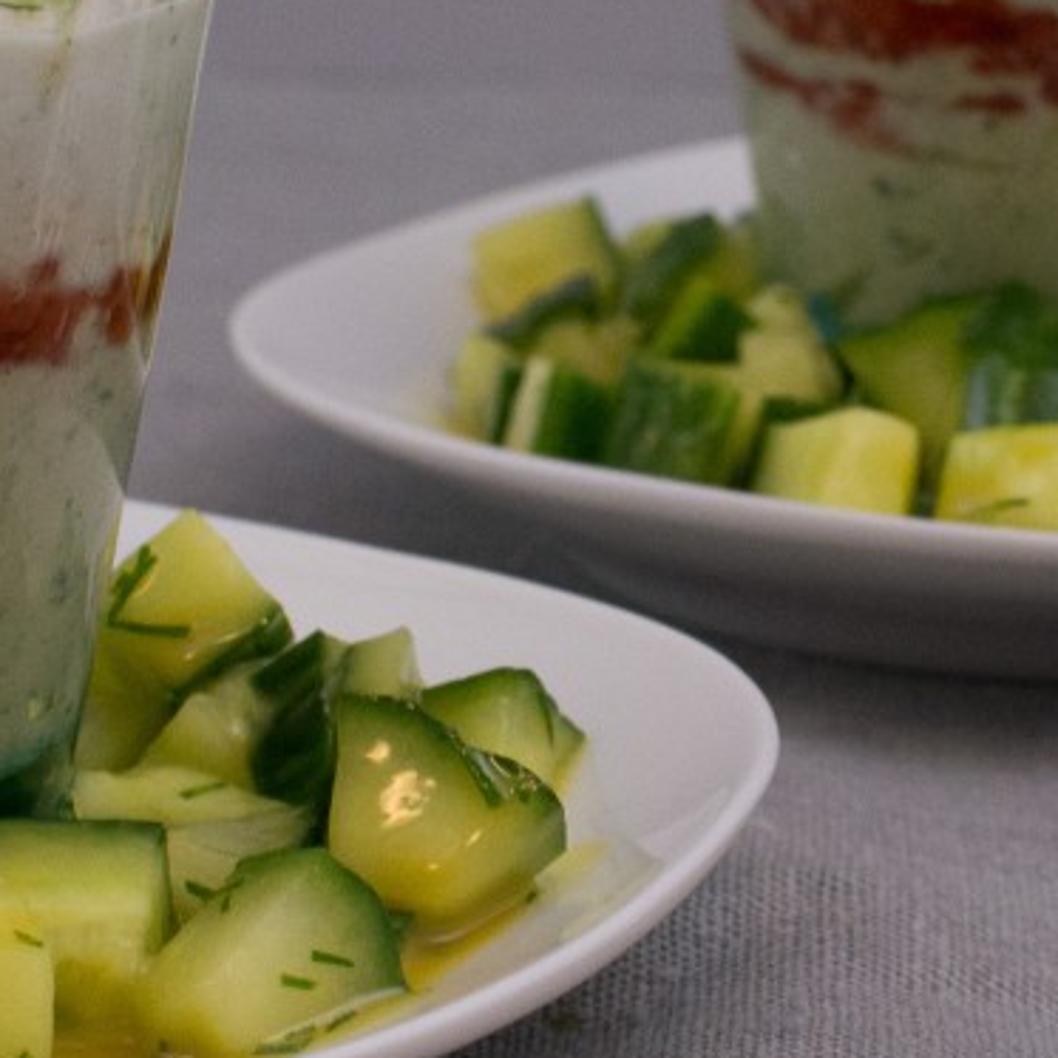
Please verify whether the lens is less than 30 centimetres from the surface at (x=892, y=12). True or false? False
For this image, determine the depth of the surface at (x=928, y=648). 55 centimetres, roughly.
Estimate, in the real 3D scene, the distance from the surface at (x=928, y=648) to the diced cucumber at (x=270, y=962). Around 13 centimetres.
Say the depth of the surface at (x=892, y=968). Approximately 48 centimetres.
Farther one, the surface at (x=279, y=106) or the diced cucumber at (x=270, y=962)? The surface at (x=279, y=106) is deeper.
